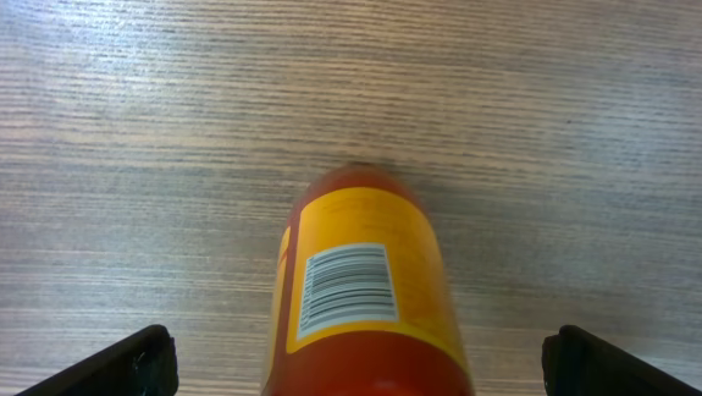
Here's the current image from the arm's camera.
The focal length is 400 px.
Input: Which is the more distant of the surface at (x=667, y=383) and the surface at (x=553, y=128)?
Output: the surface at (x=553, y=128)
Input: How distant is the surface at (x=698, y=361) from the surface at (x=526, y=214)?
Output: 147 mm
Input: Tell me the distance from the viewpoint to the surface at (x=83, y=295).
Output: 213 mm
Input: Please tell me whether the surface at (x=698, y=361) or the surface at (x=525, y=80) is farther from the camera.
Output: the surface at (x=698, y=361)
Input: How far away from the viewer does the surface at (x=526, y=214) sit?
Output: 195 mm
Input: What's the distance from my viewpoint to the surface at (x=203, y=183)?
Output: 194 mm
